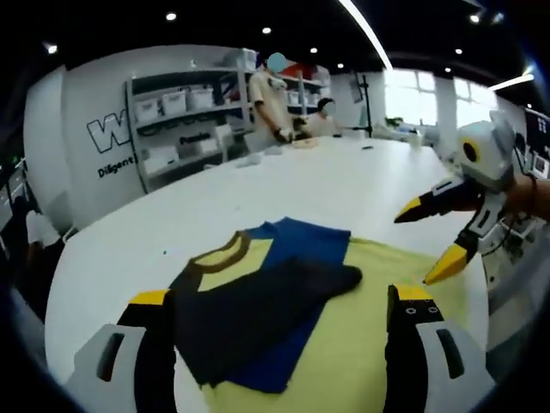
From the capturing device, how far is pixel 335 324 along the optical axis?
17.6 centimetres

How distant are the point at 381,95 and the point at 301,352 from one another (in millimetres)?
5886

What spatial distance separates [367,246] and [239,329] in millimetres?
244

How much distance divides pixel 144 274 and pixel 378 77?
20.164 feet

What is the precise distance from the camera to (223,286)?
244mm

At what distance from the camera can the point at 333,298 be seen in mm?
210

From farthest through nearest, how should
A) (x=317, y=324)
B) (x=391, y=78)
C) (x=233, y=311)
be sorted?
(x=391, y=78), (x=233, y=311), (x=317, y=324)

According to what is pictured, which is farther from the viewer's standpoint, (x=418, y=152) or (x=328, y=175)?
(x=418, y=152)

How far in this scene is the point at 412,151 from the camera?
1003mm

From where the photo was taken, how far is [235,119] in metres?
2.896

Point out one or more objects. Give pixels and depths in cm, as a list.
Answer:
- white table (327, 189): 53.4 cm
- folded garment (266, 292): 23.0 cm
- pale yellow template (362, 344): 14.4 cm

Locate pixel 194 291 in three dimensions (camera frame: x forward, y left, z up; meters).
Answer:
(0.236, 0.128, -0.130)

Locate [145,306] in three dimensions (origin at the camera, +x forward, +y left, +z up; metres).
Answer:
(0.067, 0.071, -0.054)

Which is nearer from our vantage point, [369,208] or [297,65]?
[369,208]

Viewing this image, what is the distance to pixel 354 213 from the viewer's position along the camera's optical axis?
1.297 feet

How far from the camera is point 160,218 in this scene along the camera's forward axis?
0.485 m

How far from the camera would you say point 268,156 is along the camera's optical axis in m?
1.084

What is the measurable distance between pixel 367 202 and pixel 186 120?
2692 mm
